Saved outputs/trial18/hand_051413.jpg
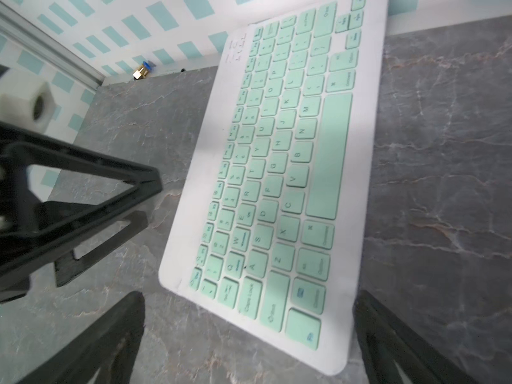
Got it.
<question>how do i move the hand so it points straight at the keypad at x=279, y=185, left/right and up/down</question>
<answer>Right: 2.1 cm; up: 1.8 cm</answer>
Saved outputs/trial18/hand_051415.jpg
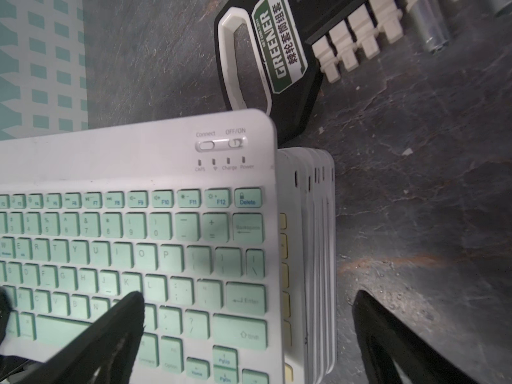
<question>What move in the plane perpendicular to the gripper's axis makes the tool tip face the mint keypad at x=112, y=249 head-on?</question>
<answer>Left: 8.1 cm; up: 0.0 cm</answer>
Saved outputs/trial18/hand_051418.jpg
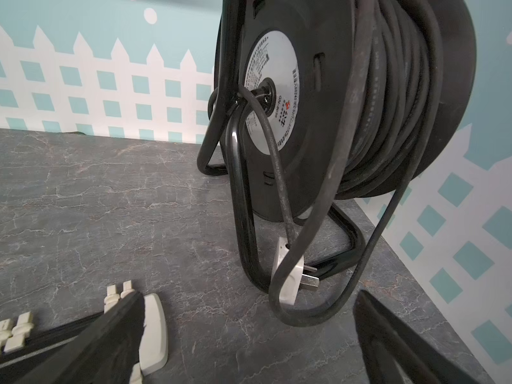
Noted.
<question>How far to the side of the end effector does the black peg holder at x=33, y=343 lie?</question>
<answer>Left: 15.4 cm</answer>
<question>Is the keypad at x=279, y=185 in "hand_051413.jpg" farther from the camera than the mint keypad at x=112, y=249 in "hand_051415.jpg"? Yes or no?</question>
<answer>Yes</answer>
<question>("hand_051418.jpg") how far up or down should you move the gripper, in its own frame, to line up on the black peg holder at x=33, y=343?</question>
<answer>Down: 7.3 cm</answer>
